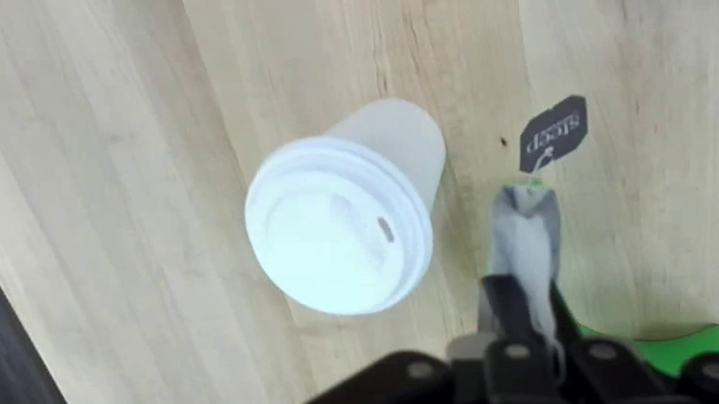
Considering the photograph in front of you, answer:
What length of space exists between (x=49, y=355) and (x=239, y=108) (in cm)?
29.1

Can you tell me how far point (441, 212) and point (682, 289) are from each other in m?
0.131

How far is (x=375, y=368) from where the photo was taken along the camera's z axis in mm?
120

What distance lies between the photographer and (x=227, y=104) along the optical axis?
1.282 ft

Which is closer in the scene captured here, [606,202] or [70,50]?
[606,202]

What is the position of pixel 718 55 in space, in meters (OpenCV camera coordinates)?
(0.154, -0.062, 0.297)

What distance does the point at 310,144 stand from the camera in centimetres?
27.5

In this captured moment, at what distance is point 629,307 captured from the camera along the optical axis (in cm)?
36.4

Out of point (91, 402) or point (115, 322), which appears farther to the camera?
point (91, 402)

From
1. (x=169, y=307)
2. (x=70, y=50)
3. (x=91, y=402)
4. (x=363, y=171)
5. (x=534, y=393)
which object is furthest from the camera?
(x=91, y=402)

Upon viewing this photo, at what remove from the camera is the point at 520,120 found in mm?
339

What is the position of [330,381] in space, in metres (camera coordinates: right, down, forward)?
(-0.019, 0.121, 0.463)

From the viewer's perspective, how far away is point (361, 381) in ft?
0.379

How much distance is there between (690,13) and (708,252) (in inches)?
4.62

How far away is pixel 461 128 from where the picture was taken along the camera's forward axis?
0.351 metres

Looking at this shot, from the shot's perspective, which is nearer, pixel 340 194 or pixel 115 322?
pixel 340 194

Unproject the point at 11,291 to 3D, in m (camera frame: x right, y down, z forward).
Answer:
(-0.254, 0.066, 0.524)

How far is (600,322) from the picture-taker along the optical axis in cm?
37.4

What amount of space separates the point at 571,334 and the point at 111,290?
1.367ft

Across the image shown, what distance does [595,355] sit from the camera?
4.87 inches

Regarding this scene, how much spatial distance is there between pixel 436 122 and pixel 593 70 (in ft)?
0.261

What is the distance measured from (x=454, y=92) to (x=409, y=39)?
0.033m

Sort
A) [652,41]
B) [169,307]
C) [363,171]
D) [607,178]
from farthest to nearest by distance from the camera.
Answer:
1. [169,307]
2. [607,178]
3. [652,41]
4. [363,171]
